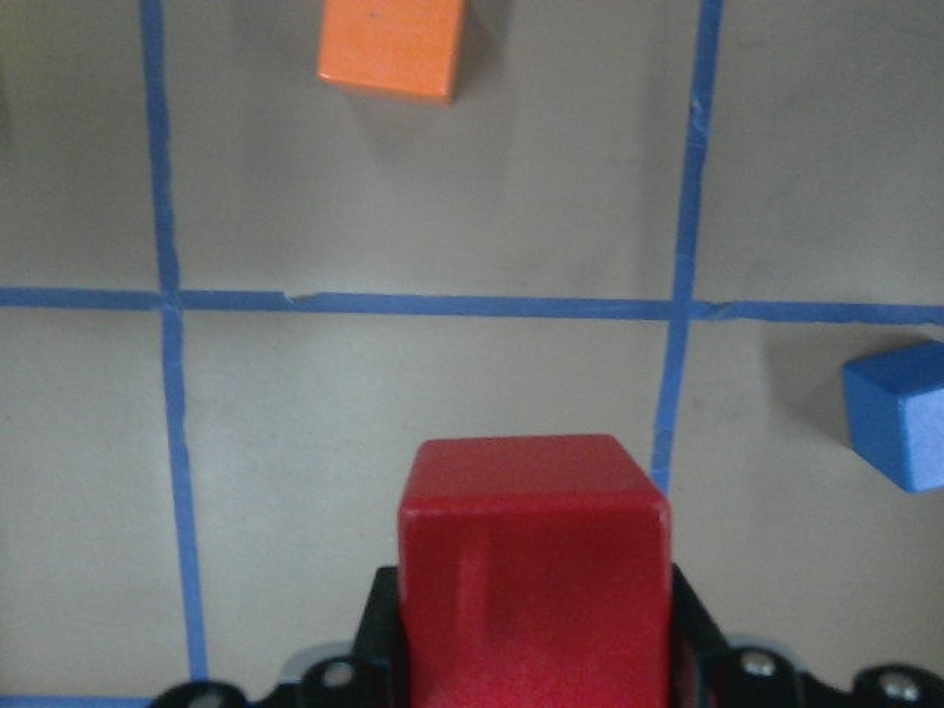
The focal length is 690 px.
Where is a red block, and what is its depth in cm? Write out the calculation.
Location: (536, 567)
Edge pixels: (400, 571), (670, 571)
Apparent size = 670 − 400 = 270 px
Real size ≈ 4.9 cm
Depth = focal length × real size / apparent size = 690 × 4.9 / 270 = 12.5 cm
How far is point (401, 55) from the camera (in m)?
0.263
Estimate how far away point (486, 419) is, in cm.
34.5
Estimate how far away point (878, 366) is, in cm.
32.4
